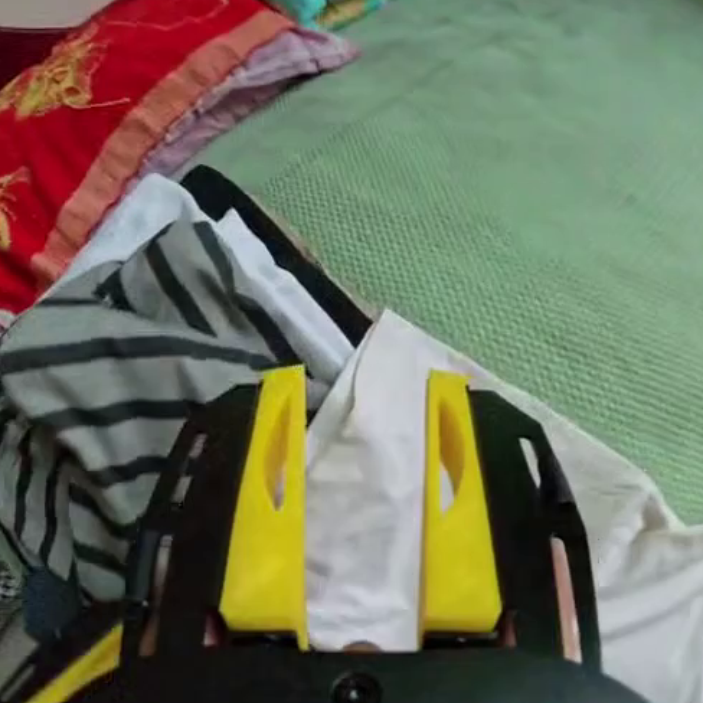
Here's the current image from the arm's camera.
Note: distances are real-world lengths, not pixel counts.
Query: What distance is there between the spot at [376, 64] and the spot at [646, 562]? Reply in plain English.
Result: Roughly 50.8 cm in a straight line.
Query: So how far away from us is the spot at [634, 553] in this picture? Reply in plain English.
Result: 18.6 cm, roughly.
Query: I'd like the distance from the camera to the spot at [461, 141]. Reply in plain English.
Result: 32.1 cm from the camera.
Query: Let me know the depth of the spot at [156, 183]. Reply in plain English.
Result: That's 25.5 cm.
Query: How far into the scene is the spot at [180, 88], counting from the camera? Reply in plain English.
Result: Approximately 34.0 cm.
Query: Depth-wise, the spot at [646, 562] or the spot at [376, 64]: which comes first? Reply in plain English.
Result: The spot at [646, 562], I think.
Query: From this vantage point, how far off is the spot at [638, 211]? Reply in plain English.
Result: Estimated at 26.6 cm.
